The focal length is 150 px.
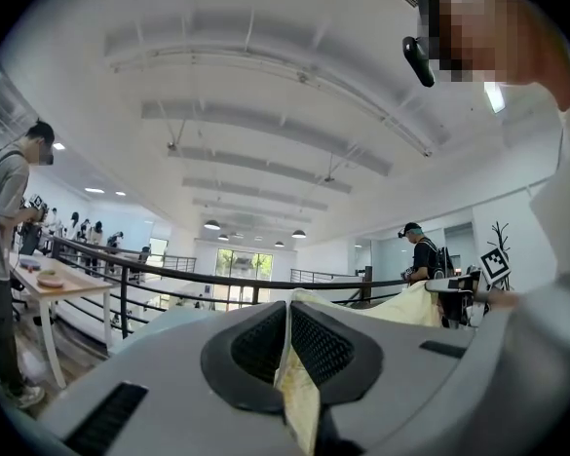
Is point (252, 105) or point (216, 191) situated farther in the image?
point (216, 191)

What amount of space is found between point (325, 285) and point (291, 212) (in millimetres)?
5417

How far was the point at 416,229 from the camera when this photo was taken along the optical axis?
58.83 inches

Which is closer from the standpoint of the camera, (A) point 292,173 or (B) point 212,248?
(A) point 292,173

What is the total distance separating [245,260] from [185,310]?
6.768m

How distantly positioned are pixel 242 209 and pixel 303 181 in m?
3.260

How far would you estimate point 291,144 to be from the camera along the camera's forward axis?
3.208 m

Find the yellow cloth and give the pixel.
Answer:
[300,395]

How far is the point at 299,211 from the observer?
6686mm

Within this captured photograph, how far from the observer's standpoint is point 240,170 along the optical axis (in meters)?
4.371

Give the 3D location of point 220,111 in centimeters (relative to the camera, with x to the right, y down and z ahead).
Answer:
(-126.4, -226.7, 230.8)

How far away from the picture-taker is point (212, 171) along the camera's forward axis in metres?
4.423

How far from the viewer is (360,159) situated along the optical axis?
124.72 inches

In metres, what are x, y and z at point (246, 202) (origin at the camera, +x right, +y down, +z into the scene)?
(-1.698, -1.127, 6.259)

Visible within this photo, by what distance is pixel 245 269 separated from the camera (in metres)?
7.486

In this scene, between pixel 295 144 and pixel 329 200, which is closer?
pixel 295 144

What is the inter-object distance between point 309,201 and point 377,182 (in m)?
2.704

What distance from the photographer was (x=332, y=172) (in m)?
4.012
